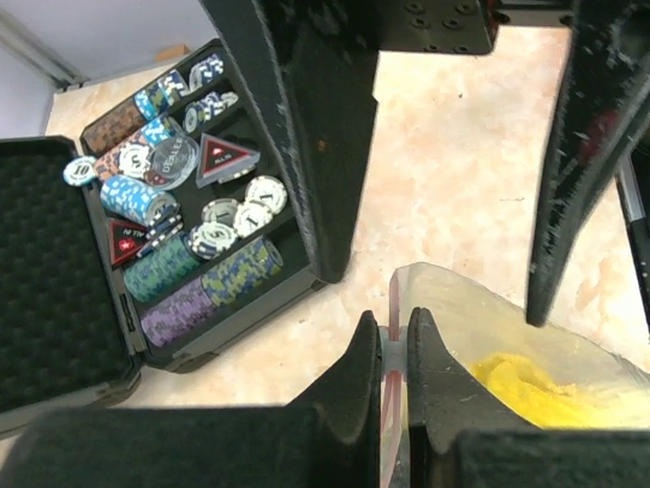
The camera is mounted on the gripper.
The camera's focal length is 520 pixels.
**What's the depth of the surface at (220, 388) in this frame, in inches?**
around 20.3 in

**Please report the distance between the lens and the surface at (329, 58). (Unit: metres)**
around 0.144 m

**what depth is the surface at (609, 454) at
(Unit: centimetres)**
around 3.0 cm

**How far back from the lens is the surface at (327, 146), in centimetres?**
around 14.8 cm

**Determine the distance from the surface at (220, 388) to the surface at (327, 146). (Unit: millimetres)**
around 415 mm

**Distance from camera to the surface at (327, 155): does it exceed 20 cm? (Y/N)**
N

